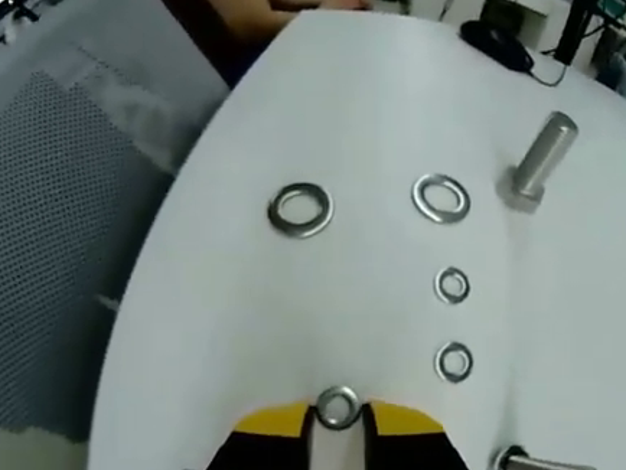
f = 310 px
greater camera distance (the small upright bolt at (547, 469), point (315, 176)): point (315, 176)
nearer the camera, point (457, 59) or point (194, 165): point (194, 165)
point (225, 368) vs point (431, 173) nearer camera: point (225, 368)
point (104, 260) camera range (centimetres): 18.1
